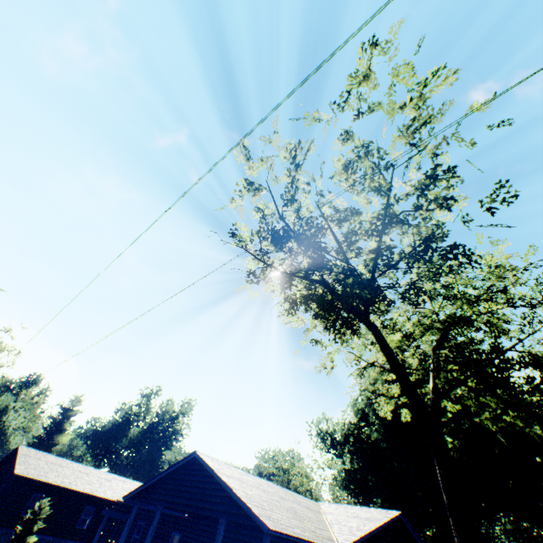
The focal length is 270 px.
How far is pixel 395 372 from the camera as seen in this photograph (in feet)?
28.7

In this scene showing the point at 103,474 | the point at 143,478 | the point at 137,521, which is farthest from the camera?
the point at 143,478

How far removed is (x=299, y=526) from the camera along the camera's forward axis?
1088 centimetres

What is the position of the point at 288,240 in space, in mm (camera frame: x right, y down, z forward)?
(889, -1584, 13883)

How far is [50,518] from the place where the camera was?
984 inches

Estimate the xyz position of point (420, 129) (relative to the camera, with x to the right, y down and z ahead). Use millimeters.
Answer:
(4456, -4253, 8125)

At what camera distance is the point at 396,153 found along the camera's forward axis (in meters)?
10.0

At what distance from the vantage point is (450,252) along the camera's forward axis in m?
7.83

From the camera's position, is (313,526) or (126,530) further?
(126,530)

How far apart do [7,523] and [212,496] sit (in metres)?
25.5

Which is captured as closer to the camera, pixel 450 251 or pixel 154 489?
pixel 450 251

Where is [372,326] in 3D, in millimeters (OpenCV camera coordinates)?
(4108, 2217, 11000)

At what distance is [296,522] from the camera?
443 inches

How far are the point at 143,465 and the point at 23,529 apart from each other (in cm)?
7090

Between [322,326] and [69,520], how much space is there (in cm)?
3239

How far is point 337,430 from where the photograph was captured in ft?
101

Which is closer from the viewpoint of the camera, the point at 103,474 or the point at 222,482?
the point at 222,482

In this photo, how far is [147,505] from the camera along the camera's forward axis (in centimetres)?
1590

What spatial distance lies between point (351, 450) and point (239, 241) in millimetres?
30098

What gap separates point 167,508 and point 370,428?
21.9m

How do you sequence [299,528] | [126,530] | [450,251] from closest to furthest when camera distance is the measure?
[450,251] < [299,528] < [126,530]

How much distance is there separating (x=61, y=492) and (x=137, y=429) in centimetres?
5097

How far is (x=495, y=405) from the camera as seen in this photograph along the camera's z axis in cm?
934
